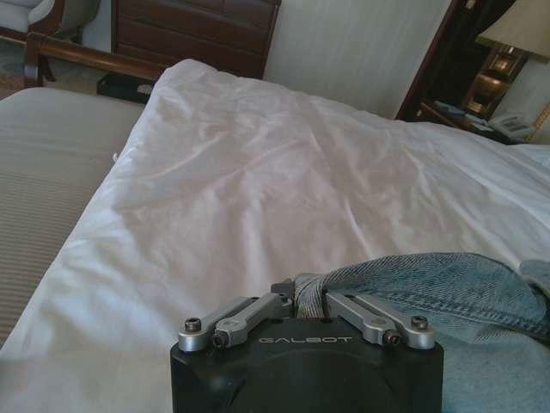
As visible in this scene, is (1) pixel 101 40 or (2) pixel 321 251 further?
(1) pixel 101 40

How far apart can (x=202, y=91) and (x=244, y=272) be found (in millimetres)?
729

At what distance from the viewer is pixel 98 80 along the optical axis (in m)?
2.529

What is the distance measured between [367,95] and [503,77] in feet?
4.867

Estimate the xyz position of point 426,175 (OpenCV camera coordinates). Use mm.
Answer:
(451, -104, 1016)

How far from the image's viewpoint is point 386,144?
1163mm

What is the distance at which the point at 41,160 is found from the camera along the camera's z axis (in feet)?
2.710

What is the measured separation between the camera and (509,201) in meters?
0.976

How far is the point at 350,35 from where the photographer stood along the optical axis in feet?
10.315

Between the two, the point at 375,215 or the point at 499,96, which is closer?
the point at 375,215

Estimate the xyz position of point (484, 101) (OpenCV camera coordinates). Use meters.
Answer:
(1.382, -0.723, 2.239)

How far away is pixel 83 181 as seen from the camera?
2.636ft

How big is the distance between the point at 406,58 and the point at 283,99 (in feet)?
8.967

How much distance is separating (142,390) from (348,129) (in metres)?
1.025

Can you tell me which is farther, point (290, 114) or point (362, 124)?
point (362, 124)

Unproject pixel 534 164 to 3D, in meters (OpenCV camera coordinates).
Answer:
(0.952, -0.170, 1.243)

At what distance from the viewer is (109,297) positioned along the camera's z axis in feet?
1.192

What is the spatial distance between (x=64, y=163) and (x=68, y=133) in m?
0.161

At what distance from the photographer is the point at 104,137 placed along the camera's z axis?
3.275 ft

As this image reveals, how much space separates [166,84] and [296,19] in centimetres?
245.8

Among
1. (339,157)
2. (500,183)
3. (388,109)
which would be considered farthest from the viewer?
(388,109)

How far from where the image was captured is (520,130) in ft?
6.481

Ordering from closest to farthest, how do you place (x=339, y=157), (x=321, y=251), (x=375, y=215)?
(x=321, y=251), (x=375, y=215), (x=339, y=157)
